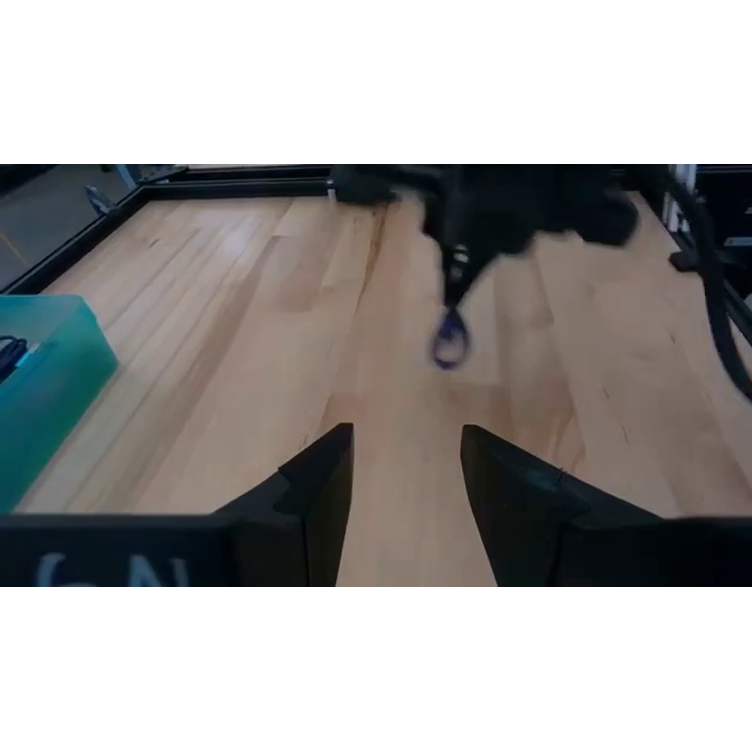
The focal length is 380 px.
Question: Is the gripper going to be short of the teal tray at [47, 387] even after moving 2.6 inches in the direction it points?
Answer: yes

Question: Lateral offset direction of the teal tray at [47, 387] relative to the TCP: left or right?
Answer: left

